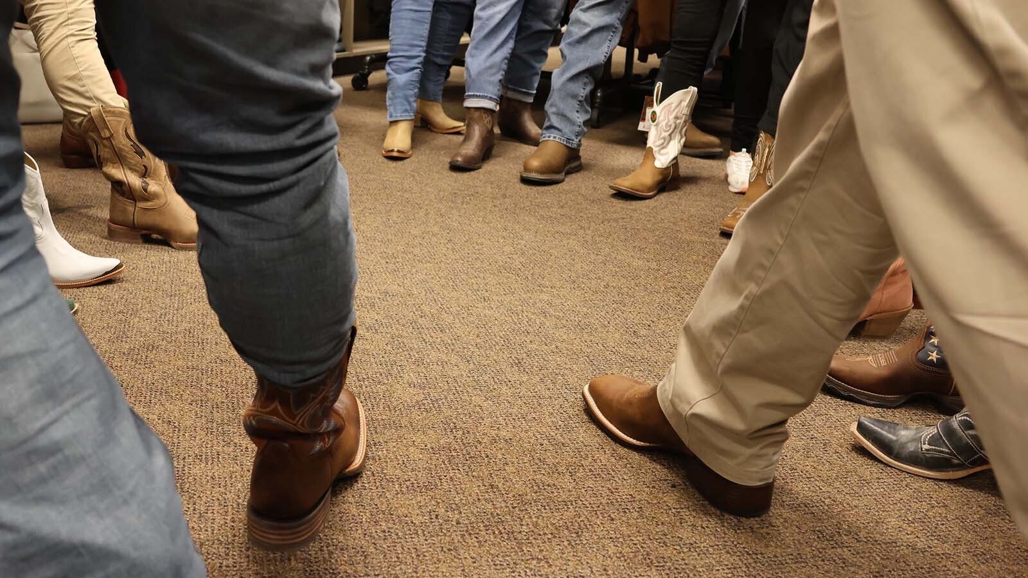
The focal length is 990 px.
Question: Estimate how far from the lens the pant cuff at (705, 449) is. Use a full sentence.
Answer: The z-distance from the camera to the pant cuff at (705, 449) is 1.186 meters.

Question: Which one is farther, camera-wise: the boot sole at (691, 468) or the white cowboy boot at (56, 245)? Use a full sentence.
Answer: Of the boot sole at (691, 468) and the white cowboy boot at (56, 245), the more remote from the camera is the white cowboy boot.

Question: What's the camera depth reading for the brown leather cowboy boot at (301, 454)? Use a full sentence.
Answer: The image puts the brown leather cowboy boot at (301, 454) at a depth of 1.017 meters.

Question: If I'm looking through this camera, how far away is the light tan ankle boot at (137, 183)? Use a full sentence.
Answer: From where the picture was taken, the light tan ankle boot at (137, 183) is about 1.842 meters away.

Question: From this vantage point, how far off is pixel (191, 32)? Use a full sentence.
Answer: Relative to the camera, pixel (191, 32) sits at a depth of 0.706 meters.

